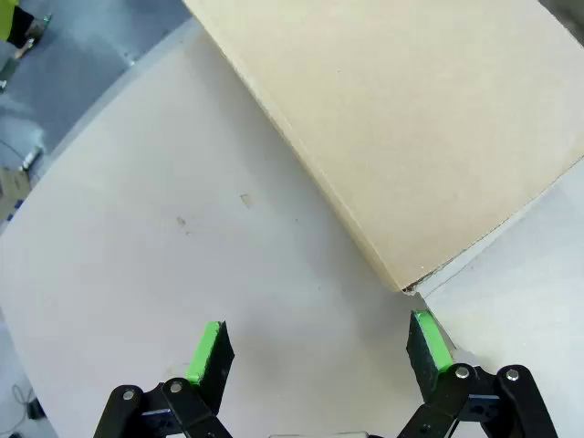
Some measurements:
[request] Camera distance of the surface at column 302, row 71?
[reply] About 140mm.
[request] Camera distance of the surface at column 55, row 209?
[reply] About 303mm.
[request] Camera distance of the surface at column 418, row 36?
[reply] About 113mm.
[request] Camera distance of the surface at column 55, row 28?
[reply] About 1701mm.
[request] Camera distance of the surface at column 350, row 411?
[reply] About 223mm.
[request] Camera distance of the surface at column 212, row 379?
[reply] About 108mm.
